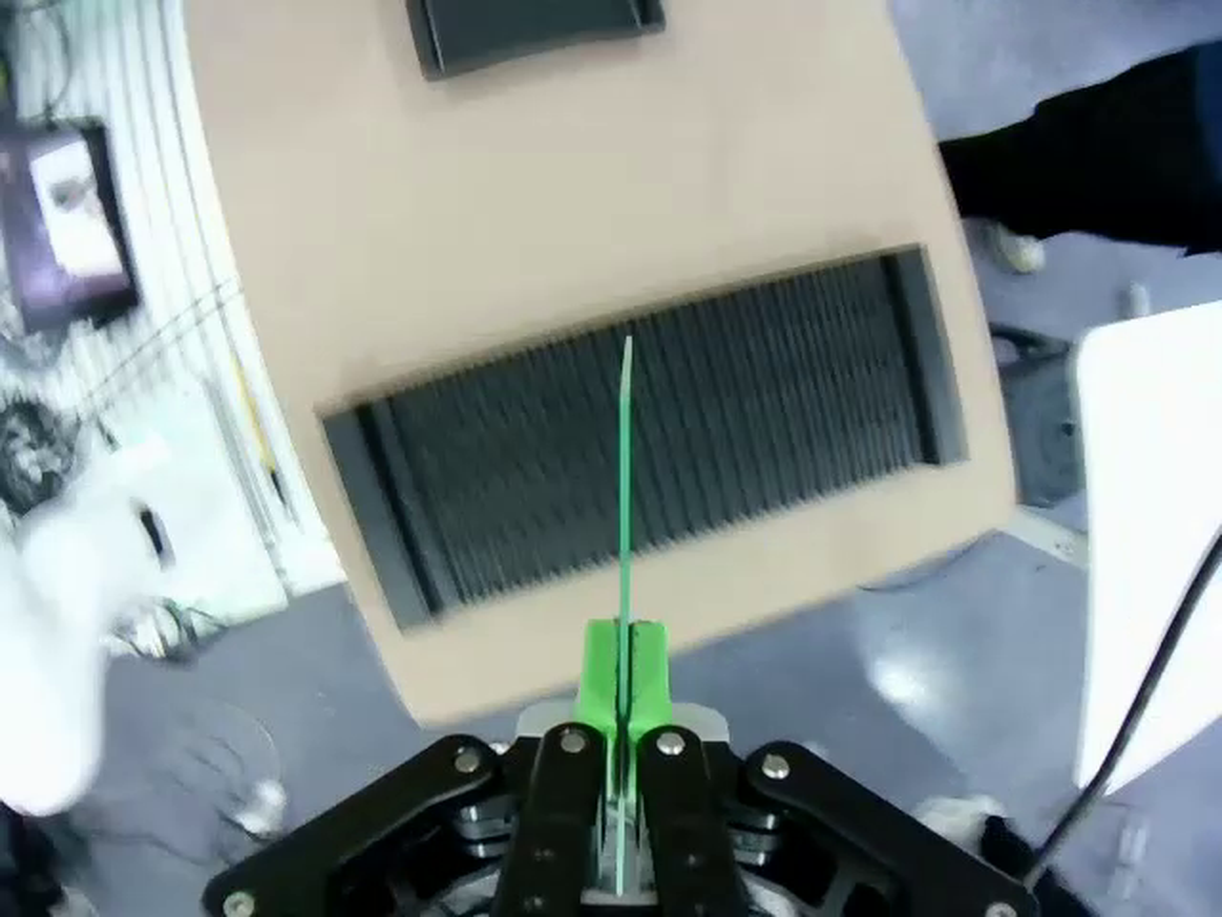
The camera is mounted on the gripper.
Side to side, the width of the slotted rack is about 7 in.
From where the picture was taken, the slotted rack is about 21 in away.
